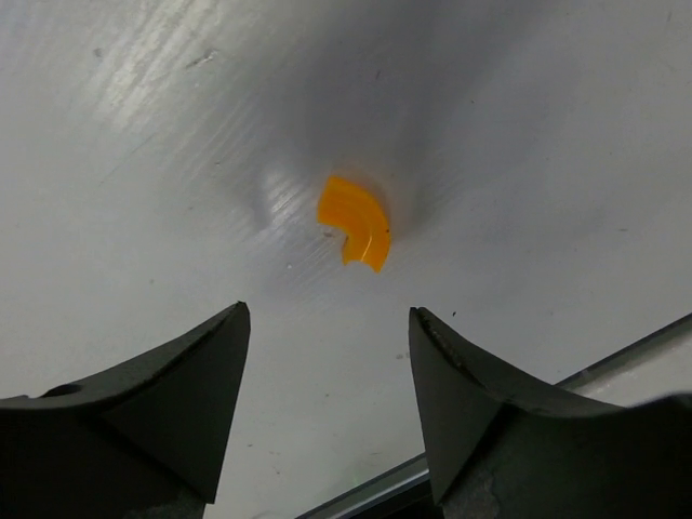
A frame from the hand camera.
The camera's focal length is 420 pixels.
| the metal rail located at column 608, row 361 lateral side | right |
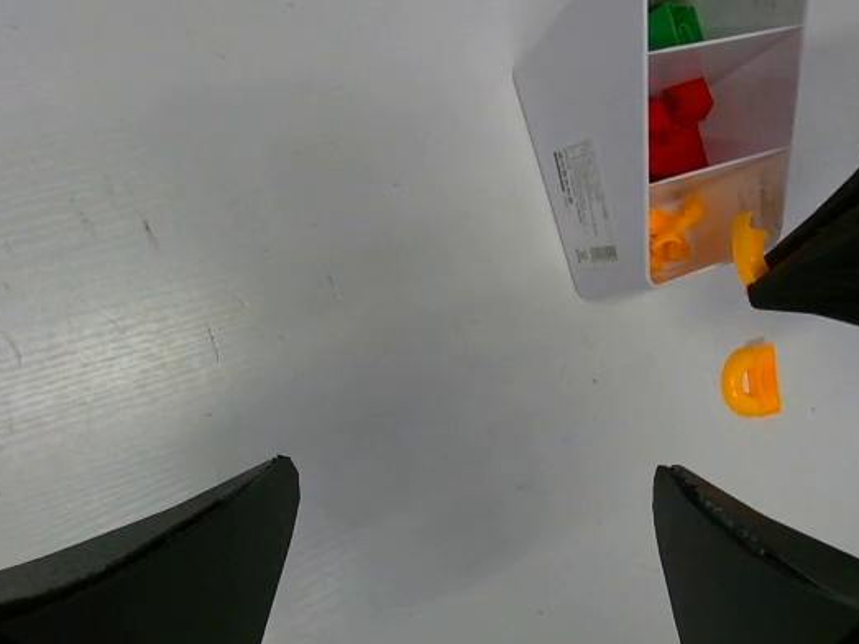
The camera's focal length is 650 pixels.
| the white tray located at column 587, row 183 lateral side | right |
